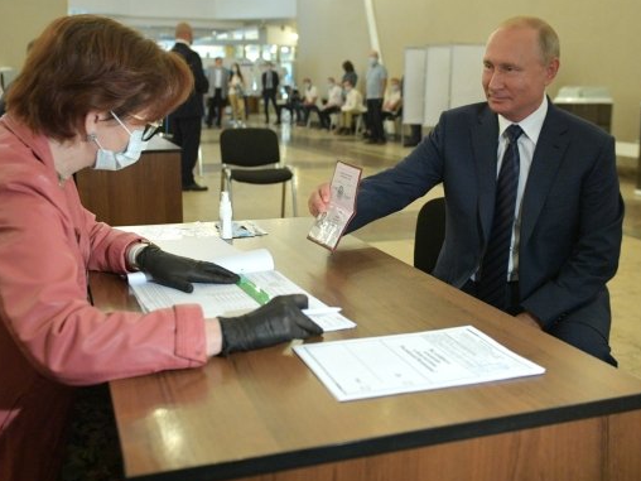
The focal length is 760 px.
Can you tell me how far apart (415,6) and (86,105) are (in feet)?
45.9

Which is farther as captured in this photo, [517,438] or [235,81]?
[235,81]

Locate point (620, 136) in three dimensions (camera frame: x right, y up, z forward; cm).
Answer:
(380, 131, 964)

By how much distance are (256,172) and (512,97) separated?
141 inches

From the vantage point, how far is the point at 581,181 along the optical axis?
2.07 m

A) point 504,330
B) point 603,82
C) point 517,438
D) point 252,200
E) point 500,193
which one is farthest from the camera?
point 603,82

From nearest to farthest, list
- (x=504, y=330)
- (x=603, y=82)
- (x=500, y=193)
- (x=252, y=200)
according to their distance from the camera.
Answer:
(x=504, y=330) < (x=500, y=193) < (x=252, y=200) < (x=603, y=82)

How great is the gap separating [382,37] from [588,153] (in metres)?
14.6

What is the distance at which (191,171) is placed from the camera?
7549mm

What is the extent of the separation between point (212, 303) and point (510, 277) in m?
1.00

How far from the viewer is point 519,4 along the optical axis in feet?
37.0

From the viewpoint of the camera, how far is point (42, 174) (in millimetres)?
1209

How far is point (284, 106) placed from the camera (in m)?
21.3

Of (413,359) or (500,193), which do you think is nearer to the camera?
(413,359)

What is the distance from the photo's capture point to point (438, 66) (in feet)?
36.8

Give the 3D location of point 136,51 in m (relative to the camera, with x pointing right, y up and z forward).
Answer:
(-0.32, 0.33, 1.31)

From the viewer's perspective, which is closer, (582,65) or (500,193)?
(500,193)

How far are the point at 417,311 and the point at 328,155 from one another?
9.96 m

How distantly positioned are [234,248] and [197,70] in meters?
5.68

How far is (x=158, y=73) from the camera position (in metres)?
1.33

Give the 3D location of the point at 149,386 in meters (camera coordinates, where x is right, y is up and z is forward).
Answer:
(-0.25, -0.21, 1.10)

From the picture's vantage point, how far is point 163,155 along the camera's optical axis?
4.76 m

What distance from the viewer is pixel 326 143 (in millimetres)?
13783
